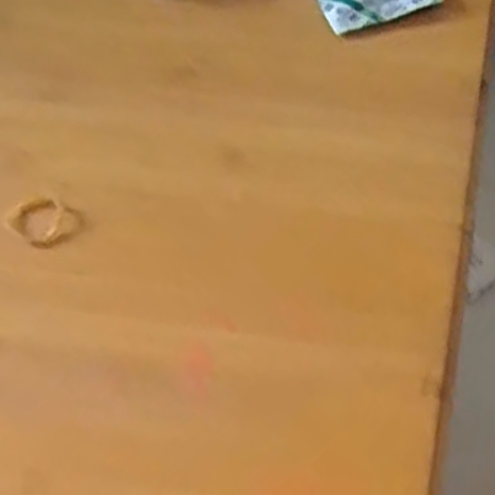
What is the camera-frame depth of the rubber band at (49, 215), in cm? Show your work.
Edge pixels: (5, 222), (82, 222)
Physical span parallel to the image plane ≈ 3.7 cm
Span in pixels = 82 - 5 = 77 px
Focal length ≈ 880 px
Distance = focal length × physical span / span in pixels = 880 × 3.7 / 77 = 42.3 cm
